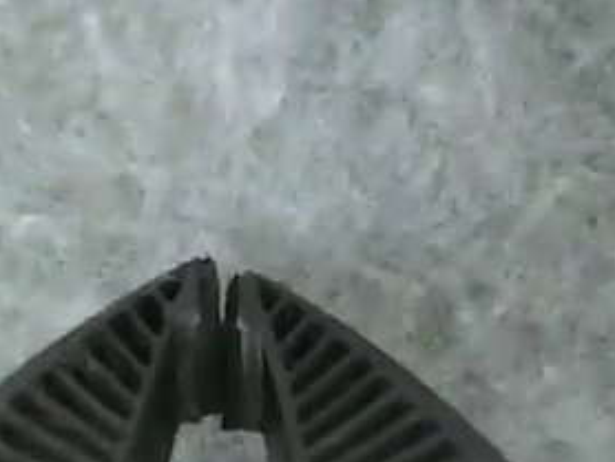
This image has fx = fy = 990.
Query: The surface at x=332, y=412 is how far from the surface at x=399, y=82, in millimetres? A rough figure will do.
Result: 55
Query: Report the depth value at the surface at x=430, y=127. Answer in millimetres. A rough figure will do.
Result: 140
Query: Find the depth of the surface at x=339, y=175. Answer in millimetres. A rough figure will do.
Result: 138
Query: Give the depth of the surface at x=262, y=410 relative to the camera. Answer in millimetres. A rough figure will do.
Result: 114
